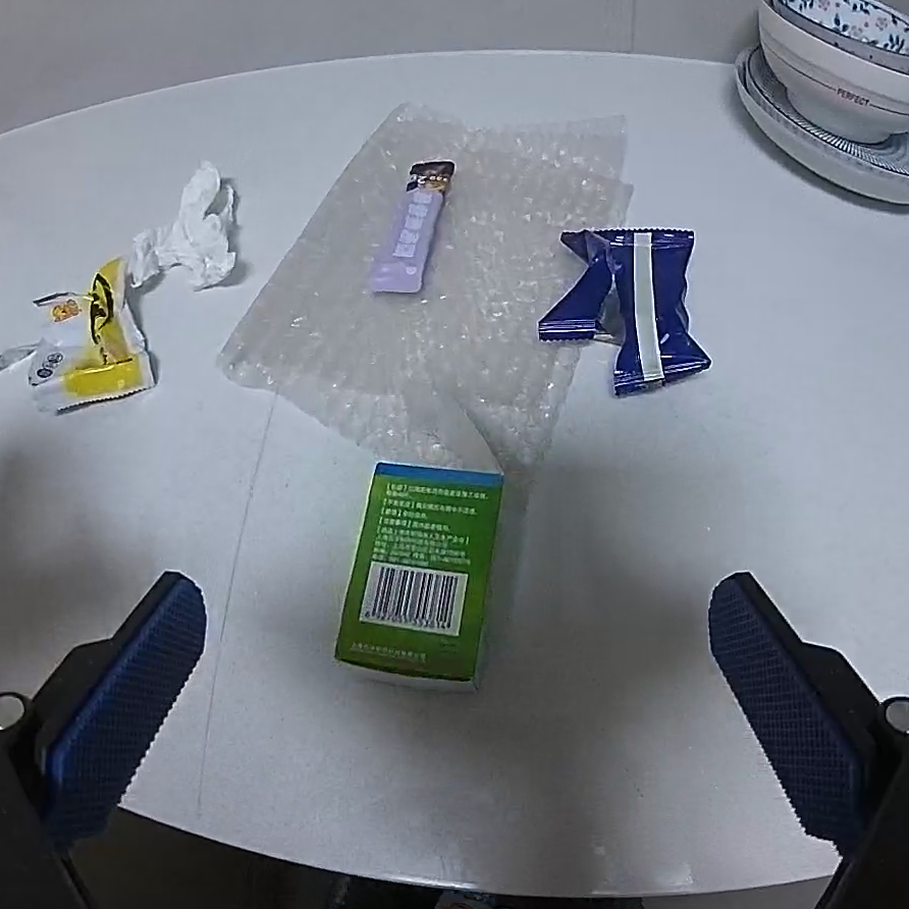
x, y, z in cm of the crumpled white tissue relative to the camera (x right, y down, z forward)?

-16.4, -10.3, 35.1

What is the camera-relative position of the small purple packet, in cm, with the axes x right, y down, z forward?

-2.5, -9.9, 33.7

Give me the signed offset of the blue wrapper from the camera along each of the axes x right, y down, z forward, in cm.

7.9, -4.6, 27.4

